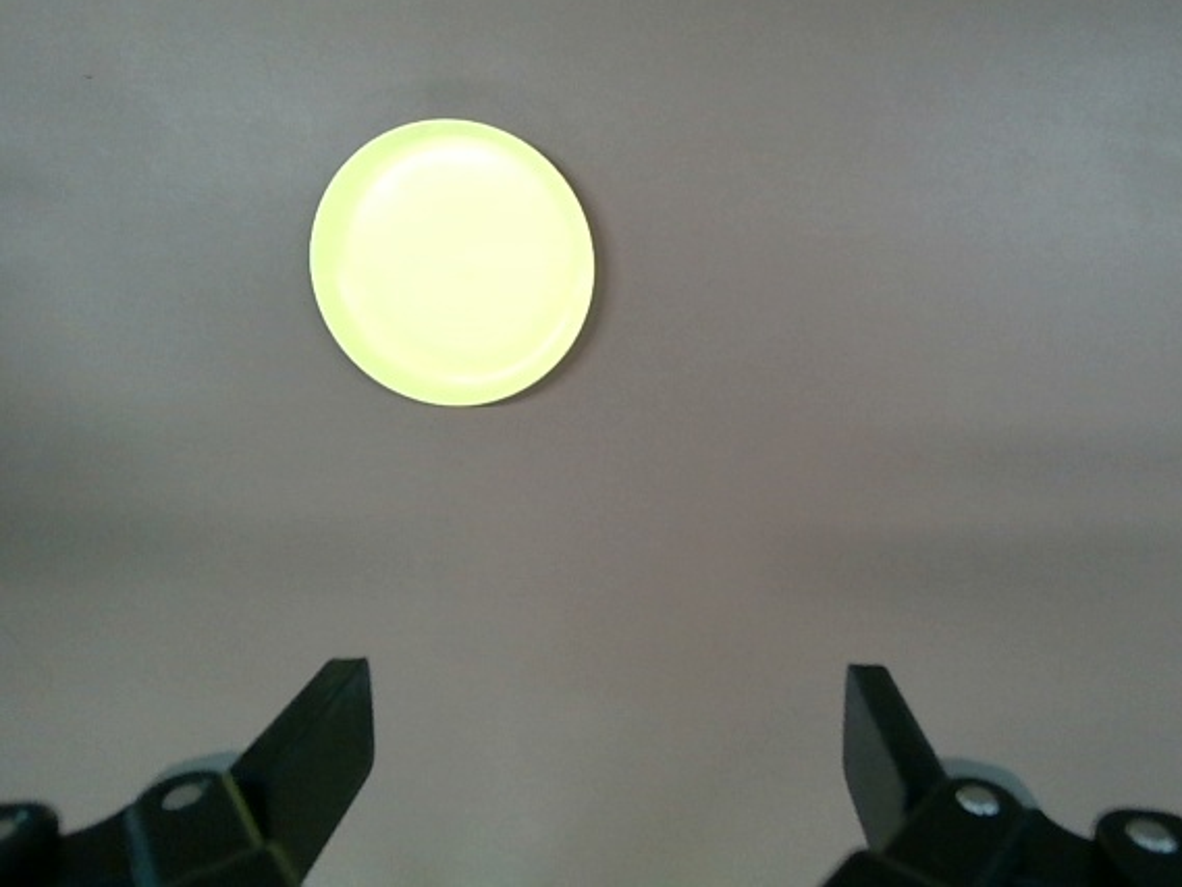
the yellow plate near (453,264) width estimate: 0.186 meters.
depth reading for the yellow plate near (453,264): 0.533 meters.
